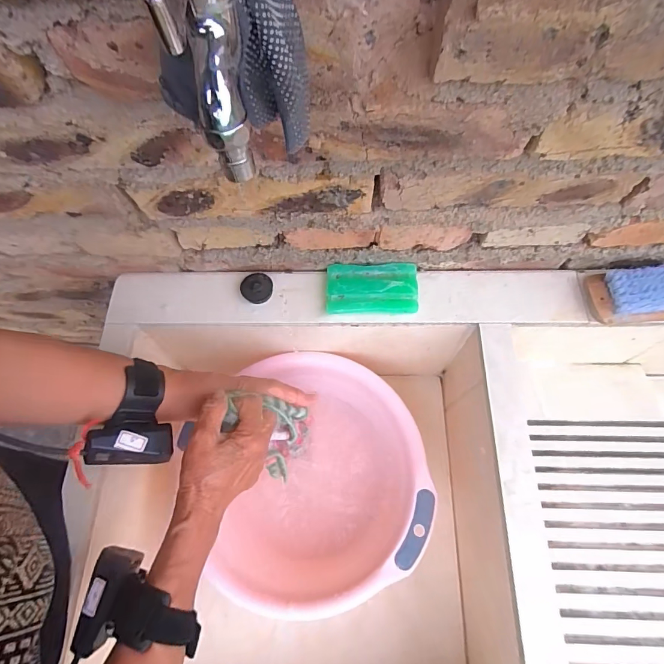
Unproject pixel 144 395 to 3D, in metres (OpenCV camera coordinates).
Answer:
(-0.175, 0.059, 0.373)

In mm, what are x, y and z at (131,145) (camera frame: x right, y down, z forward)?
(-156, -145, 312)

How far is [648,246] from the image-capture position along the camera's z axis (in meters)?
0.442

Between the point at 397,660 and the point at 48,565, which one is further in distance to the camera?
the point at 397,660

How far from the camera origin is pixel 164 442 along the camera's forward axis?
0.372 meters

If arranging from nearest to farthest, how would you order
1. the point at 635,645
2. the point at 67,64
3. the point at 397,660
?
1. the point at 67,64
2. the point at 635,645
3. the point at 397,660

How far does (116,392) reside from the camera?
36.1 centimetres

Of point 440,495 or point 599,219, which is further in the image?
point 440,495

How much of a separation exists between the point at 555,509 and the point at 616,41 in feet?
1.432

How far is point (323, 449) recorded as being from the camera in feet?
1.798

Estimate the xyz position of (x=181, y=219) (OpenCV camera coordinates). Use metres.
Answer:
(-0.150, -0.112, 0.398)

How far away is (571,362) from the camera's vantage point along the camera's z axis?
1.850 feet

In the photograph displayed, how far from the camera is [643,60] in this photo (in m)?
0.249

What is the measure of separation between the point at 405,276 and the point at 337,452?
25.5 centimetres

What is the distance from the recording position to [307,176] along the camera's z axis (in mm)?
346

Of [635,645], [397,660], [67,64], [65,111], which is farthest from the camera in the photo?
[397,660]

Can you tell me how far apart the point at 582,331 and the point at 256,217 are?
391 millimetres

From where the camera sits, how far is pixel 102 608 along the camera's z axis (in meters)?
0.309

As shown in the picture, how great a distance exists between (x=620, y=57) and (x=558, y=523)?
43.3cm

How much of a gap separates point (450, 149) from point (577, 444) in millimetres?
396

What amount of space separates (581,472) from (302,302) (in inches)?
15.26

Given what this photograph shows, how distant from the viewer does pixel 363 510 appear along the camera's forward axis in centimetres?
51.2

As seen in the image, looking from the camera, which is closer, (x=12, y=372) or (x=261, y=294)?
(x=12, y=372)
